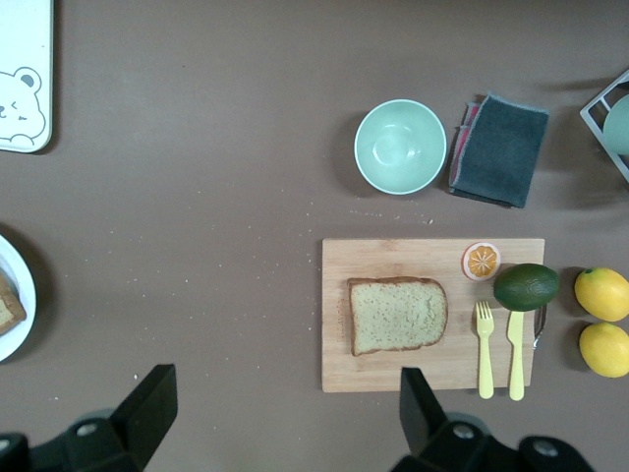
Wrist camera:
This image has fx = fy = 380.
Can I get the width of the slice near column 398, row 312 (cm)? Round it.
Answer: It's about 14 cm across.
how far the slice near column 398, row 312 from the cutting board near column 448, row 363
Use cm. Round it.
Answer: Looks like 13 cm.
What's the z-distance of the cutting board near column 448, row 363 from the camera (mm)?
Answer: Maybe 582 mm.
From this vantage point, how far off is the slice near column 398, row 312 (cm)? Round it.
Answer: Maybe 55 cm.
